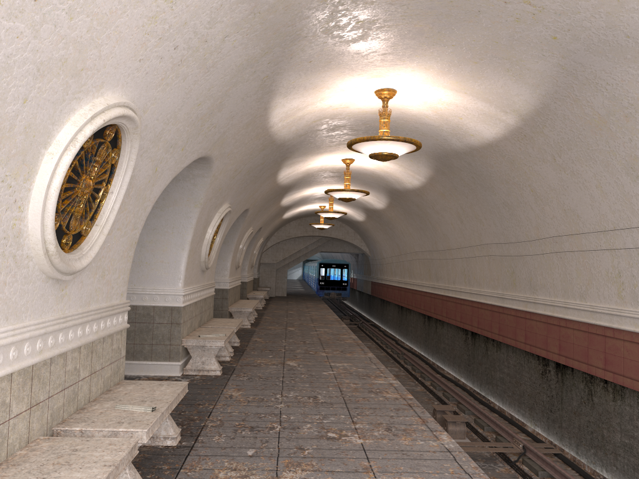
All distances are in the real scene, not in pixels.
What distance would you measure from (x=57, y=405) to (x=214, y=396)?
3.11 metres

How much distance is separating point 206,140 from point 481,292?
770cm

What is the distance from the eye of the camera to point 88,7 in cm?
265

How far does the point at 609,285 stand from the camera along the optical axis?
6996 mm

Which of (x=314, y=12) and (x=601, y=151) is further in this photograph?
(x=601, y=151)

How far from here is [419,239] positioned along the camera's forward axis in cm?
1614

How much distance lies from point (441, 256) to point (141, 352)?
8.87m

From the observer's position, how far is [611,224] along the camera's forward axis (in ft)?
22.0

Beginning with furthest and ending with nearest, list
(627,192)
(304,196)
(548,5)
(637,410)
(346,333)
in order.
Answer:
(304,196) → (346,333) → (637,410) → (627,192) → (548,5)

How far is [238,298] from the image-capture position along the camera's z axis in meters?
16.7

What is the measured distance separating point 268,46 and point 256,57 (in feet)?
0.51

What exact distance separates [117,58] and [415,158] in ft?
27.1

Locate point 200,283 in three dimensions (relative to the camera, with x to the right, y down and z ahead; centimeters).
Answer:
(-203, 75, 945)

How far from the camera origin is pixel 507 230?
32.2 ft

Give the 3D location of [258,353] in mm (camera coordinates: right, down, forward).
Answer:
(-1095, 2060, 9957)

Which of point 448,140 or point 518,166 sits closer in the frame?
point 518,166

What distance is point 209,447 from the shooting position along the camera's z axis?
4824 millimetres

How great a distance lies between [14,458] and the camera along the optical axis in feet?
9.90

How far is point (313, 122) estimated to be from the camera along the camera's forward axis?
8.54 metres

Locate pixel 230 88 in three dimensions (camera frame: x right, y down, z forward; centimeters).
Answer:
(-84, -143, 522)

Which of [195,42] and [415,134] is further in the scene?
[415,134]

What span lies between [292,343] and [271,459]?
6.81 meters

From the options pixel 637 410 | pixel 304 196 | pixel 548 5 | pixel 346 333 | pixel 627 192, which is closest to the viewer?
pixel 548 5
